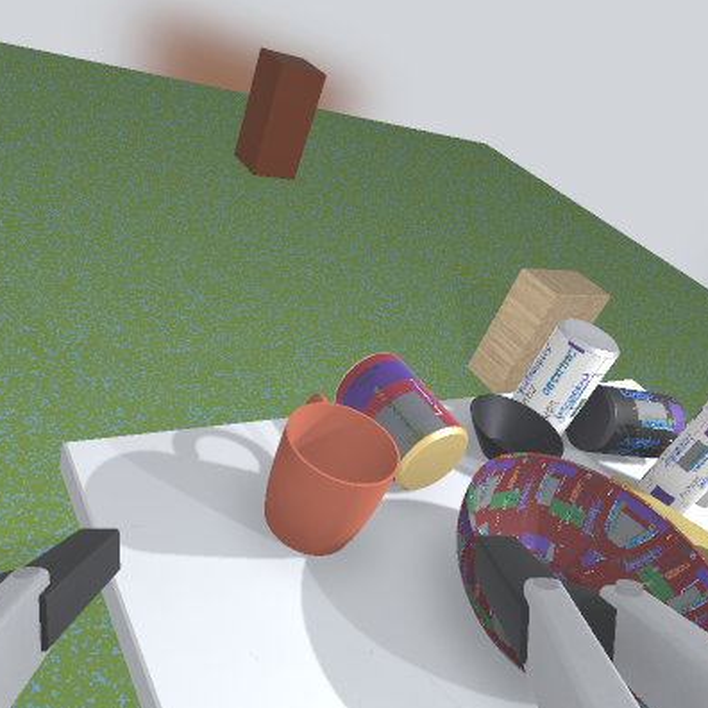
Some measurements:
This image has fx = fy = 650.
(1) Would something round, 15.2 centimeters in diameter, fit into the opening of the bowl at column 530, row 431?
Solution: No
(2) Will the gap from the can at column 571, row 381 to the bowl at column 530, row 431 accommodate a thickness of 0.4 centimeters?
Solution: Yes
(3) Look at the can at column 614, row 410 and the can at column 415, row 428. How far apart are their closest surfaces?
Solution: 19.8 centimeters
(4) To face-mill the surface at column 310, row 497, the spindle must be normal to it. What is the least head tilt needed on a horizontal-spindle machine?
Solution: 2 degrees
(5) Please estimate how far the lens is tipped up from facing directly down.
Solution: 60 degrees
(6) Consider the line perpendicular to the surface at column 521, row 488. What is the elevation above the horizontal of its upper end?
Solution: 23 degrees
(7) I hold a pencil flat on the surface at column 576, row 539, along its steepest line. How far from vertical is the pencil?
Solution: 36 degrees
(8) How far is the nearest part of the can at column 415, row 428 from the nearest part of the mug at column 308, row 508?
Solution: 3.9 centimeters
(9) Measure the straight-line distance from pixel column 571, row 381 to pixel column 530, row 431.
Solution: 6.5 centimeters
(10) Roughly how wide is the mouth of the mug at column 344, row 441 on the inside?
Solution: 8.1 centimeters
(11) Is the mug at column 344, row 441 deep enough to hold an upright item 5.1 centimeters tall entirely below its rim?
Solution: Yes
